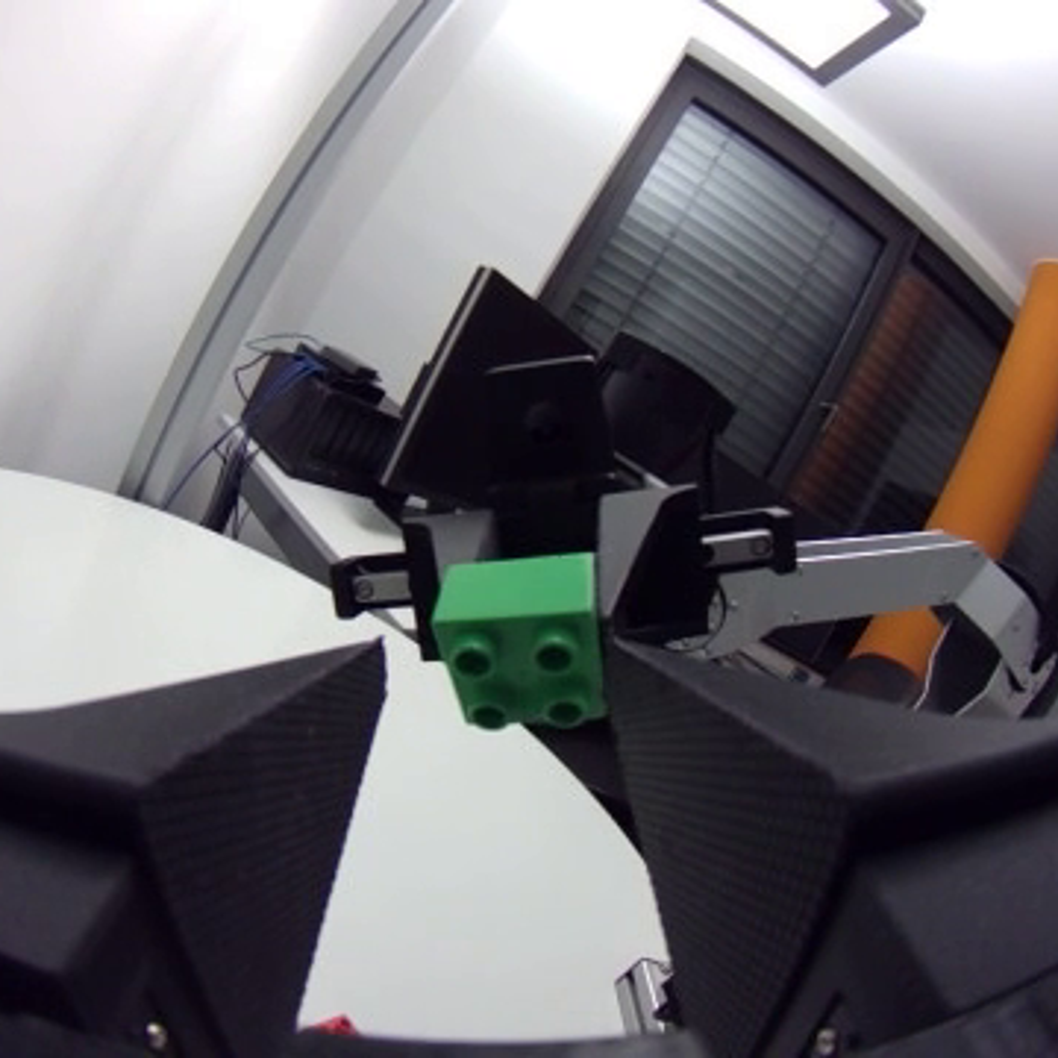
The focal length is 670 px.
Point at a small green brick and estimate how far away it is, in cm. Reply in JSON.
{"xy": [515, 618], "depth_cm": 12.4}
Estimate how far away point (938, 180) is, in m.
2.29
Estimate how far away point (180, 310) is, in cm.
114.8
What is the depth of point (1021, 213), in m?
2.03
